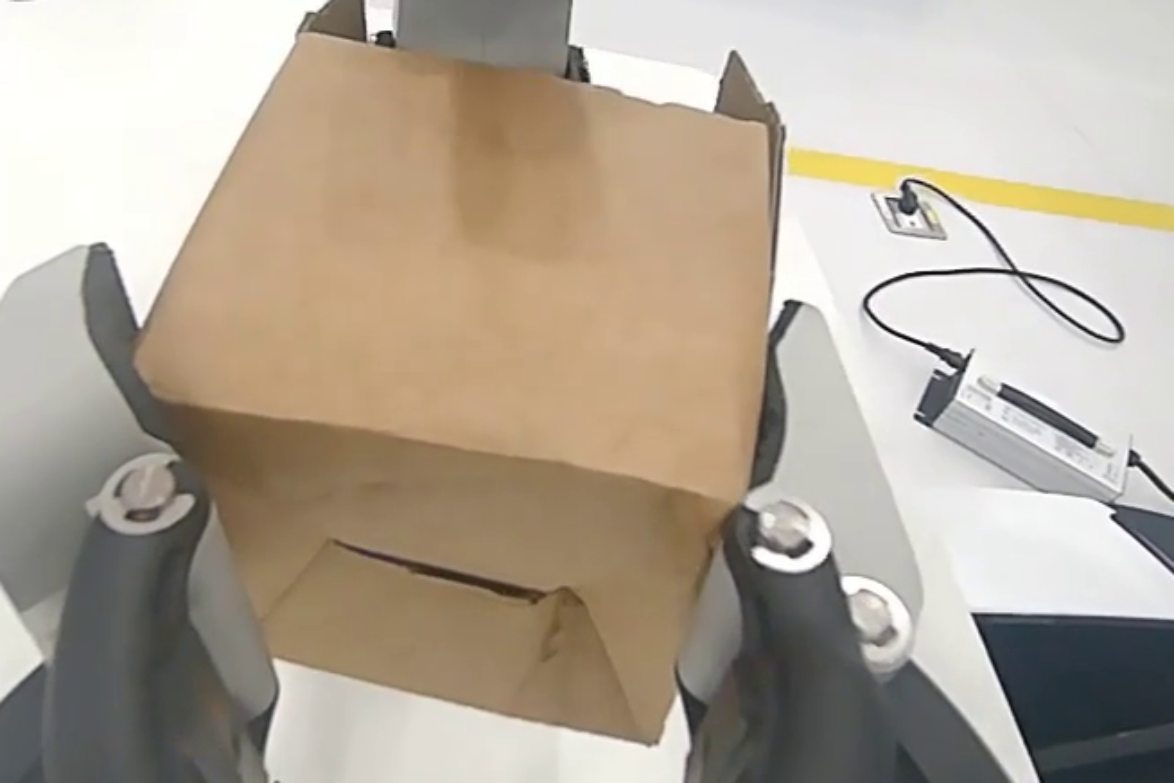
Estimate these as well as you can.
What does the carton at 492,290 measure across? Answer in inches. Return JSON.
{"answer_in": 3.0}
In this picture, how far from the camera is the carton at 492,290? Answer in inches. Return JSON.
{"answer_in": 4.5}
